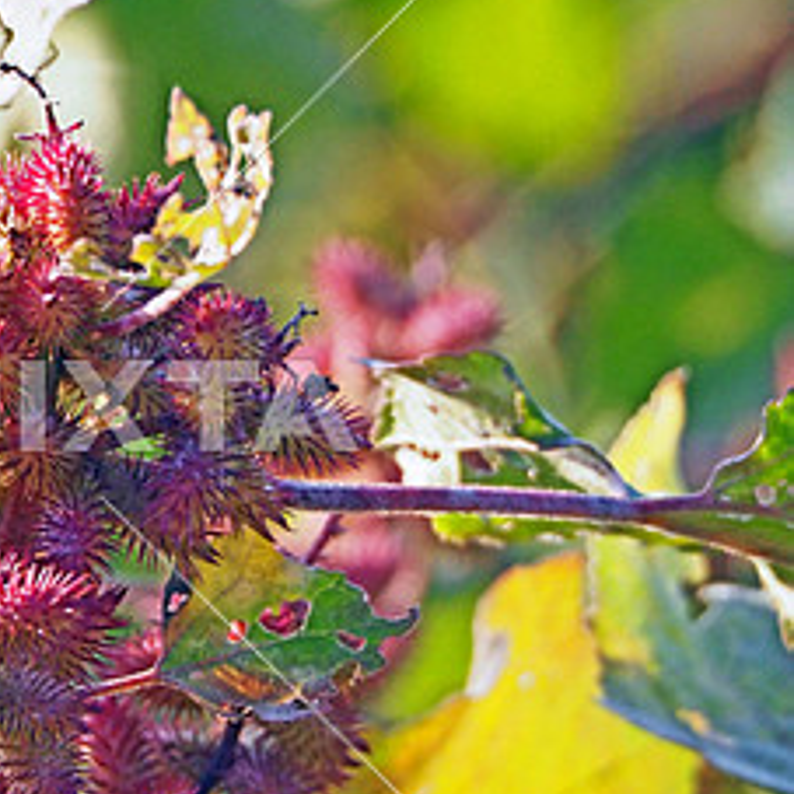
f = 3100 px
Question: Which lies at a shorter distance from the camera: the yellow leaf at 494,792 or the branch at 487,501?
Answer: That's the branch.

Question: Say whether the spot at pixel 582,369 sits closer to the lens than the spot at pixel 78,225 does.
Answer: nope

Question: what depth is the spot at pixel 659,620 at
Answer: Depth: 570 mm.

Question: Tell me the distance between the camera and the spot at pixel 127,491.
Answer: I'd estimate 427 mm.

